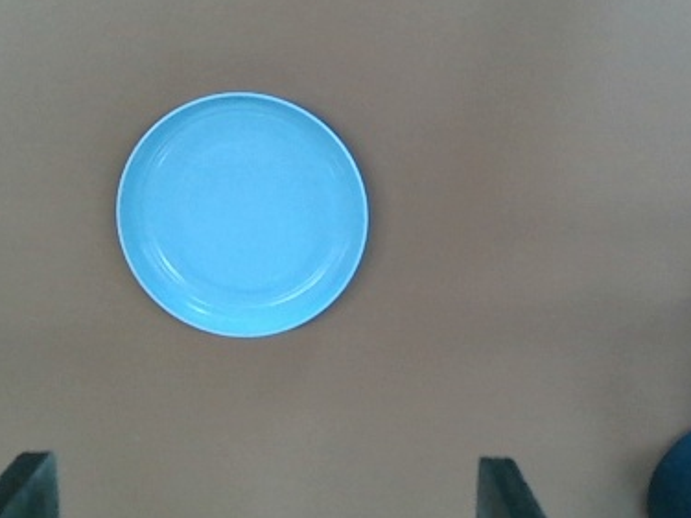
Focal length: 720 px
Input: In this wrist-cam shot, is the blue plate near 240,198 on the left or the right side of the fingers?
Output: left
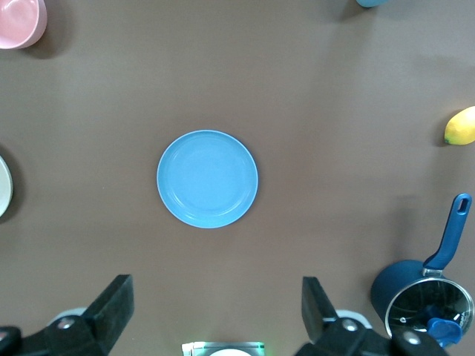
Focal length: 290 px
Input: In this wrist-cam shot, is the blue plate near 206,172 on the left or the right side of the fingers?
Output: left
